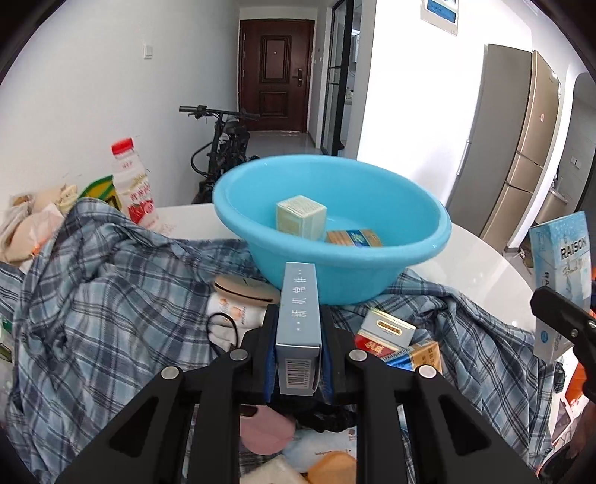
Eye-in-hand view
Seen from the camera, does reaching the gold-and-blue pack at pixel (417, 356) from its left put the hand between the red-capped drink bottle at pixel (134, 185) and the gold-and-blue pack at pixel (417, 356)?
yes
If the red-capped drink bottle at pixel (134, 185) were shoved straight away from the flat orange-and-blue pack at pixel (354, 238), which way would it slide in the camera's view, right or left?
left
Suppose the gripper picks items starting from the bottom of the frame and working up. Which of the red-capped drink bottle at pixel (134, 185) or the gold-and-blue pack at pixel (417, 356) does it pick second?
the red-capped drink bottle
